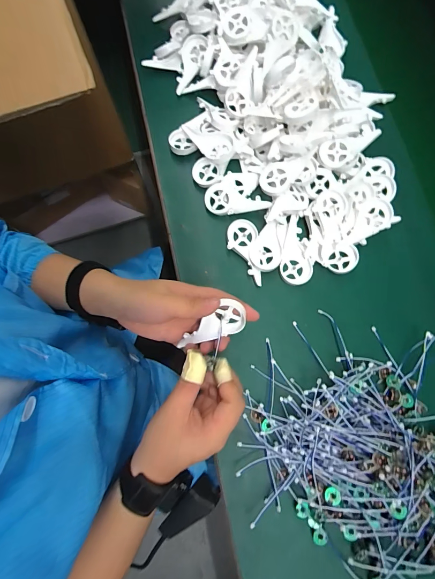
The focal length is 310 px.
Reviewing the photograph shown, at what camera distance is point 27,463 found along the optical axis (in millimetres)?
241

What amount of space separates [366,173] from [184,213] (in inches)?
10.94

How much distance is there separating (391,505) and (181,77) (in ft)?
2.14

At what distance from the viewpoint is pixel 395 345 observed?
41.3 cm

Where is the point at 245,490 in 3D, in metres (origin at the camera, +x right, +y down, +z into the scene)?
(0.034, 0.250, 0.383)

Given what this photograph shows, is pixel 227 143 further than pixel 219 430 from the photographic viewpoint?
Yes

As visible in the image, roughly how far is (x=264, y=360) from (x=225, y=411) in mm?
136

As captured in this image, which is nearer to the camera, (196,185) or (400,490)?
(400,490)

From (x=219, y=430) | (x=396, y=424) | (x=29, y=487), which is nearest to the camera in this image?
(x=29, y=487)

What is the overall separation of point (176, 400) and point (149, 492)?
9.0 centimetres

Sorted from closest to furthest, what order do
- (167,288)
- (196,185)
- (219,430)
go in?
(219,430) → (167,288) → (196,185)

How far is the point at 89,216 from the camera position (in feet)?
3.82

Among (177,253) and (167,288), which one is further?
(177,253)

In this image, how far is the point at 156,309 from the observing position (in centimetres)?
31.7

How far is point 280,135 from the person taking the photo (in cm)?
43.5

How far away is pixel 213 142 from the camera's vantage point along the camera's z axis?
0.46 m

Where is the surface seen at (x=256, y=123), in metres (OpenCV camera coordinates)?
(0.059, -0.254, 0.470)

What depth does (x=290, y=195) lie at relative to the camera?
437 millimetres

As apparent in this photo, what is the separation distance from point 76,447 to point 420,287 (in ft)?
1.59

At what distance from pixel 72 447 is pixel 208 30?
0.60 m

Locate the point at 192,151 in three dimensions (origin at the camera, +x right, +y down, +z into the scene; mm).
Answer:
(-38, -209, 465)

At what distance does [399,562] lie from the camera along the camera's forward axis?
0.34 m

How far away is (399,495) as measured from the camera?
0.34 m
